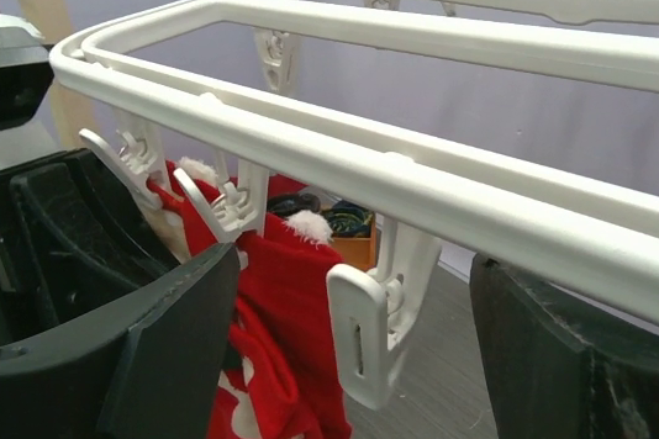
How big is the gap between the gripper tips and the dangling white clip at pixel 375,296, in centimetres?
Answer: About 1.3 cm straight-line.
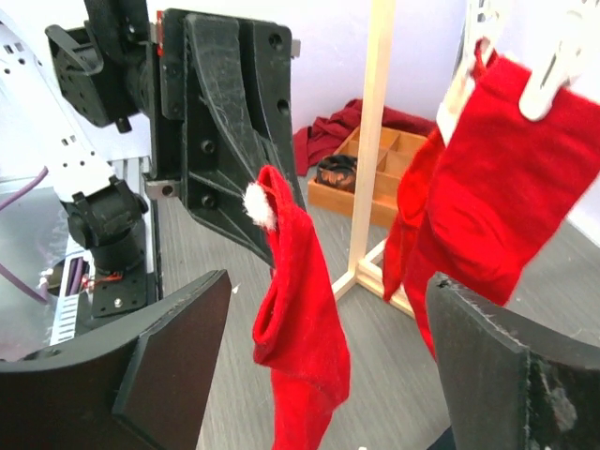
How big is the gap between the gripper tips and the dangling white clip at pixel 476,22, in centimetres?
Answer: About 18.3 cm straight-line.
